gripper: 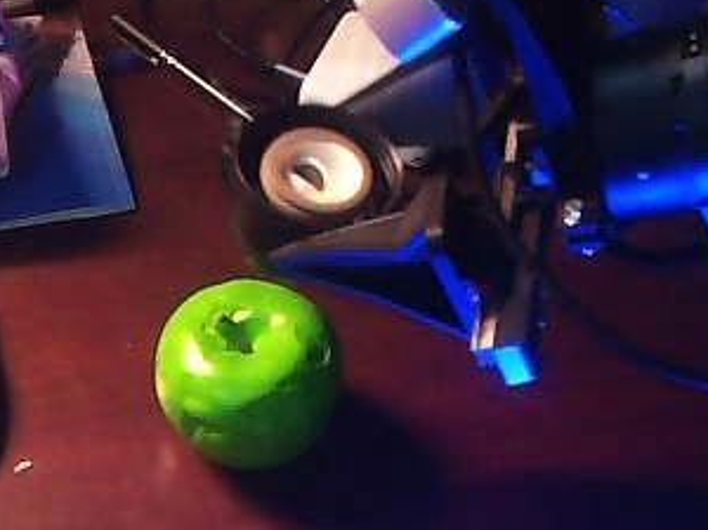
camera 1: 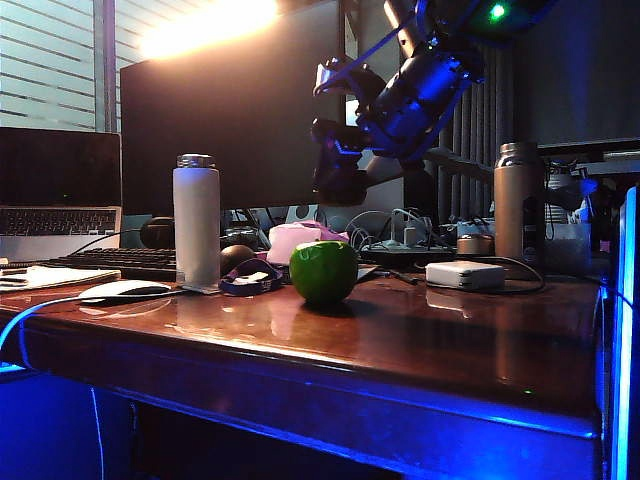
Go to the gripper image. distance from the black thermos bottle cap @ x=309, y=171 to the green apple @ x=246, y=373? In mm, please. 89
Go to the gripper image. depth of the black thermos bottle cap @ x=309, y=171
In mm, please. 388
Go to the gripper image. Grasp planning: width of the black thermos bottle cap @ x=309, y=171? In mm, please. 62
